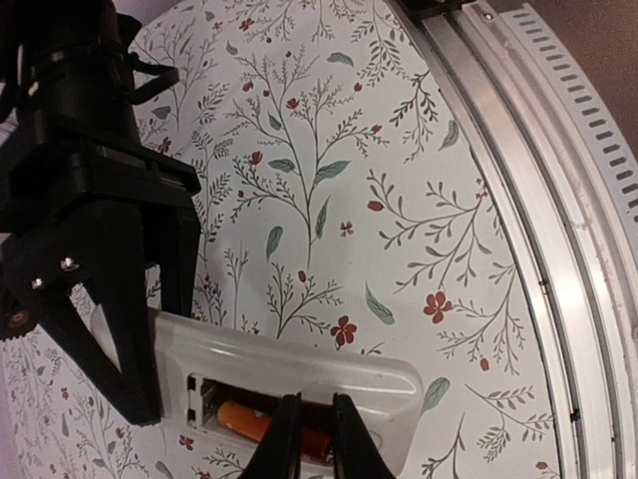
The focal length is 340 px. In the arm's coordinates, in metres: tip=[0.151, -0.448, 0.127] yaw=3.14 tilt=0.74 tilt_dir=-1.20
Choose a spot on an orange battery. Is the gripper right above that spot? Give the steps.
Orange battery: at (242, 419)
Spot straight below the gripper: (319, 408)
Error right in the picture: about -0.027 m
Error up in the picture: about -0.007 m
Picture right, in the arm's axes = (cos(yaw), sin(yaw)) = (cos(3.14), sin(3.14)) = (-1.000, 0.002)
Picture up, in the arm's axes = (-sin(yaw), cos(yaw)) = (-0.002, -1.000)
Move = error right * picture right + error up * picture up = -0.027 * (-1.000, 0.002) + (-0.007) * (-0.002, -1.000) = (0.027, 0.007) m
Goal = tip + move = (0.151, -0.448) + (0.027, 0.007) = (0.178, -0.441) m
Length of the move = sqrt(0.027^2 + 0.007^2) = 0.028 m
Lined up (within 0.02 m)? 0.028 >= 0.02, so no
